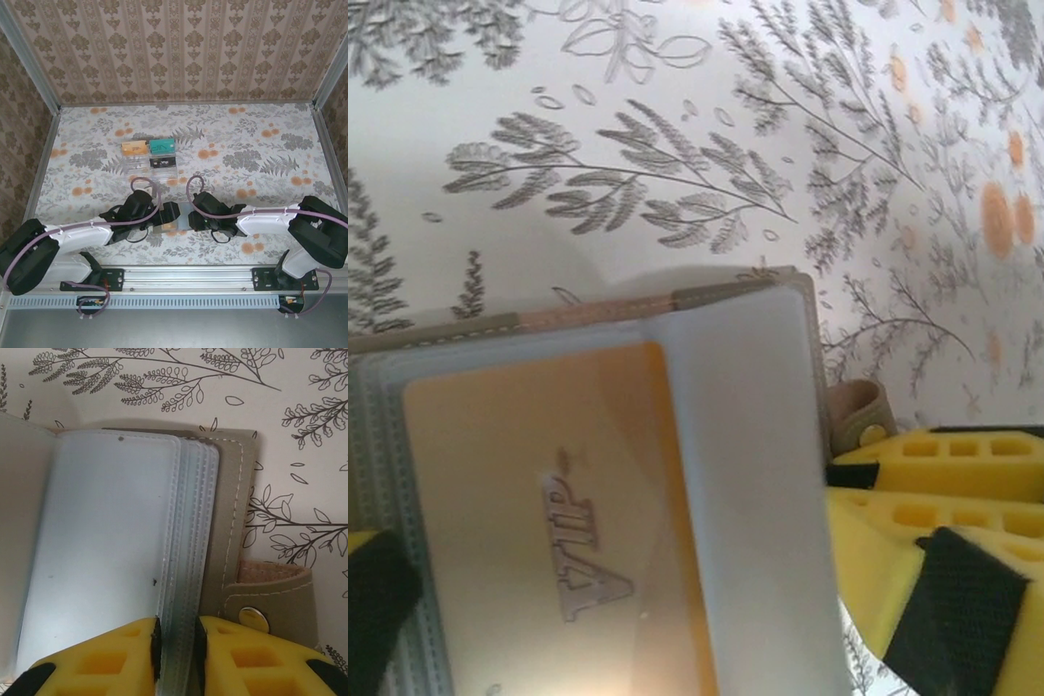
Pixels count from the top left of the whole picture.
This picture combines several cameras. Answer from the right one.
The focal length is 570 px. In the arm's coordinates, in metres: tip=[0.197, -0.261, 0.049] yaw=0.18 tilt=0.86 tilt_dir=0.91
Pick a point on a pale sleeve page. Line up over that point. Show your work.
Pale sleeve page: pixel (756, 479)
Where the gripper would land: (587, 531)
Offset right in the image ≈ 0.051 m
Offset up in the image ≈ 0.005 m
Image right, in the arm's axes = (cos(yaw), sin(yaw)) = (cos(0.18), sin(0.18)) = (0.984, 0.179)
Image up, in the arm's axes = (-sin(yaw), cos(yaw)) = (-0.179, 0.984)
Move = offset right * image right + offset up * image up = 0.051 * (0.984, 0.179) + 0.005 * (-0.179, 0.984) = (0.049, 0.014) m
Goal = tip + move = (0.197, -0.261) + (0.049, 0.014) = (0.246, -0.247) m
Length of the move = sqrt(0.049^2 + 0.014^2) = 0.051 m
Lined up already (within 0.02 m)? 0.051 >= 0.02, so no
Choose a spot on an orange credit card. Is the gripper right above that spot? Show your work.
Orange credit card: pixel (553, 536)
Where the gripper would land: (587, 531)
Offset right in the image ≈ -0.007 m
Offset up in the image ≈ 0.000 m
Image right, in the arm's axes = (cos(yaw), sin(yaw)) = (cos(0.18), sin(0.18)) = (0.984, 0.179)
Image up, in the arm's axes = (-sin(yaw), cos(yaw)) = (-0.179, 0.984)
Move = offset right * image right + offset up * image up = -0.007 * (0.984, 0.179) + 0.000 * (-0.179, 0.984) = (-0.007, -0.001) m
Goal = tip + move = (0.197, -0.261) + (-0.007, -0.001) = (0.190, -0.262) m
Length of the move = sqrt((-0.007)^2 + (-0.001)^2) = 0.007 m
Lined up (within 0.02 m)? 0.007 < 0.02, so yes
